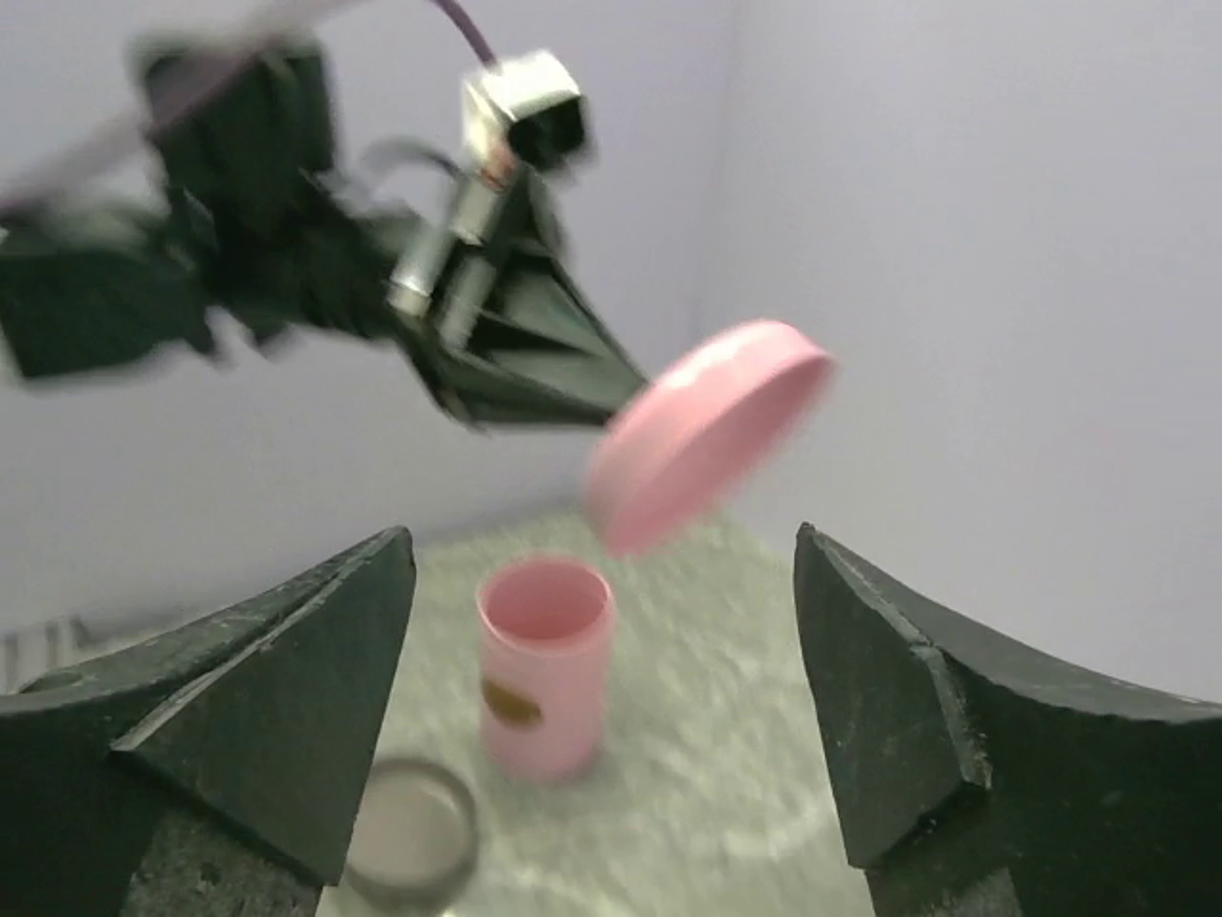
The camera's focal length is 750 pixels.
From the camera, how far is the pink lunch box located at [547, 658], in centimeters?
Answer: The distance from the camera to the pink lunch box located at [547, 658] is 54.5 centimeters.
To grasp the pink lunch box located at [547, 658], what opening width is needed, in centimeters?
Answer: A grasp on the pink lunch box located at [547, 658] requires a jaw opening of about 9.6 centimeters.
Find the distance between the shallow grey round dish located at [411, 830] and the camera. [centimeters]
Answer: The shallow grey round dish located at [411, 830] sits 57.4 centimeters from the camera.
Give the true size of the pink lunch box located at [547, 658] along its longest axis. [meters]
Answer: Along its longest axis, the pink lunch box located at [547, 658] measures 0.185 meters.
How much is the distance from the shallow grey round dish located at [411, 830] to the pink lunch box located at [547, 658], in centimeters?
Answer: The actual distance between the shallow grey round dish located at [411, 830] and the pink lunch box located at [547, 658] is close to 18.0 centimeters.
